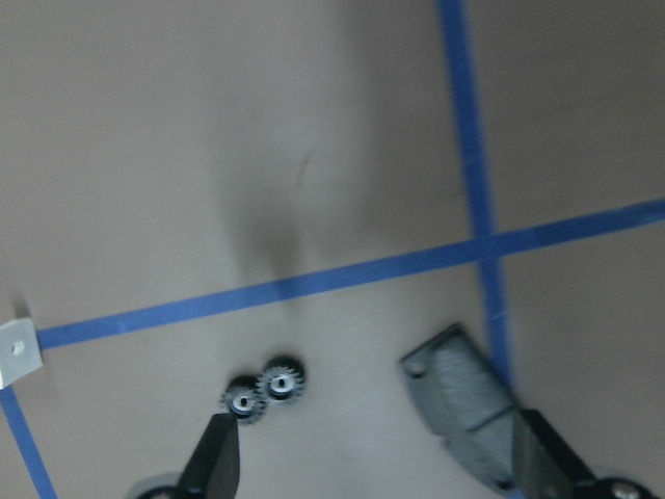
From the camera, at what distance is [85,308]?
23.0cm

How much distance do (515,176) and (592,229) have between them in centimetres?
4.2

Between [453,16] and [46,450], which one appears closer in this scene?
[453,16]

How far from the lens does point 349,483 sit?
247mm

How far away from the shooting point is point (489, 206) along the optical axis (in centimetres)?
20.9

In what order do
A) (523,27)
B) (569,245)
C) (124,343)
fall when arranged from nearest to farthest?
(523,27)
(569,245)
(124,343)

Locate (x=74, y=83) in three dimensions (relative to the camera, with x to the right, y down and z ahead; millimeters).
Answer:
(-112, -72, 206)

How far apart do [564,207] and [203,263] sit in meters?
0.162

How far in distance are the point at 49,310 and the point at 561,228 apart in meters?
0.240

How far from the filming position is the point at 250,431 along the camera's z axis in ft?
0.794

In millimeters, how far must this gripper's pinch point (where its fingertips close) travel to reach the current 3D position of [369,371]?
71

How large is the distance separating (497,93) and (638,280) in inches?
4.11

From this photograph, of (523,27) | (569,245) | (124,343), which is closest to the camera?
(523,27)

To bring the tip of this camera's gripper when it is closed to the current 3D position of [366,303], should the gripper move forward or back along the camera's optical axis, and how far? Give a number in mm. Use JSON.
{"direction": "forward", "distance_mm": 63}

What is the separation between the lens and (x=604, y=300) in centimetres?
21.7

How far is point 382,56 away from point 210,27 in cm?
7.1

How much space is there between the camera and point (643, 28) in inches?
7.42

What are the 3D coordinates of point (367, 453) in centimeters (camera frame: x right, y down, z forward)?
(1.6, 10.2, 24.2)

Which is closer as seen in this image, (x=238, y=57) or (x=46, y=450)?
(x=238, y=57)

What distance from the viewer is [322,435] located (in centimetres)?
24.1

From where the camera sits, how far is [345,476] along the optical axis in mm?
246

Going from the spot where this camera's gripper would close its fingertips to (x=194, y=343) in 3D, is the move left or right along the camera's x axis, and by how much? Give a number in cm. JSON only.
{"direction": "left", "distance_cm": 8.0}

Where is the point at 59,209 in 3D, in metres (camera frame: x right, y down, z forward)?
(-0.126, -0.019, 0.220)

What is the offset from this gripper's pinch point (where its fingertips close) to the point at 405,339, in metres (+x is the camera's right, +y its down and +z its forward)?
(0.021, -0.016, 0.066)

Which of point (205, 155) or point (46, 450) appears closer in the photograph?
point (205, 155)

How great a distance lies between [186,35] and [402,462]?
8.70 inches

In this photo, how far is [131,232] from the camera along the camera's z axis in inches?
8.67
